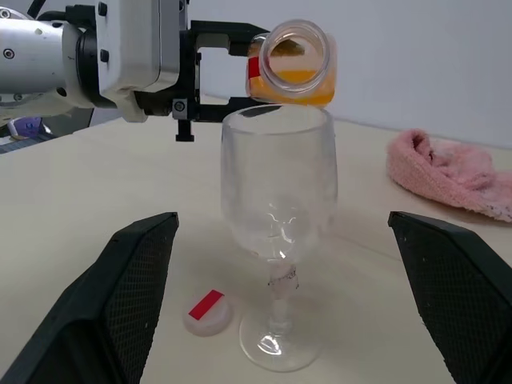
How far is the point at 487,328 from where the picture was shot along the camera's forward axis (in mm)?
61

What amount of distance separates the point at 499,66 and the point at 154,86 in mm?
547

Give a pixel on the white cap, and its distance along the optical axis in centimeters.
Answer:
[209, 310], 24.6 centimeters

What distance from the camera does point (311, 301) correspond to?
0.863ft

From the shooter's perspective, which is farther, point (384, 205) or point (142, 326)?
point (384, 205)

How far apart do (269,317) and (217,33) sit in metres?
0.209

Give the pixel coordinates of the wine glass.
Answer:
[279, 192]

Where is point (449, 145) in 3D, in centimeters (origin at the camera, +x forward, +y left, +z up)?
(39.1, -24.8, 5.8)

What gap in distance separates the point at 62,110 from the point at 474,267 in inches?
8.94

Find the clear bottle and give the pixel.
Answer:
(292,65)

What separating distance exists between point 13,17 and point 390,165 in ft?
1.336

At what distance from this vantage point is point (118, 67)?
0.133 meters

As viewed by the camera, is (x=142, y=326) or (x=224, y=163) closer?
(x=142, y=326)

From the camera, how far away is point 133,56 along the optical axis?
130 millimetres

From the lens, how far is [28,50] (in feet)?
0.573

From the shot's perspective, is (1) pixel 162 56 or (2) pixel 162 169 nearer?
(1) pixel 162 56

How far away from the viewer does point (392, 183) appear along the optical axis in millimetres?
429

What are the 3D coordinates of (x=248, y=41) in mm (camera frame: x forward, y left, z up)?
(196, 2, 94)

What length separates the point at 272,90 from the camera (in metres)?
0.176

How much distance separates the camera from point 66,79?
18.2 centimetres
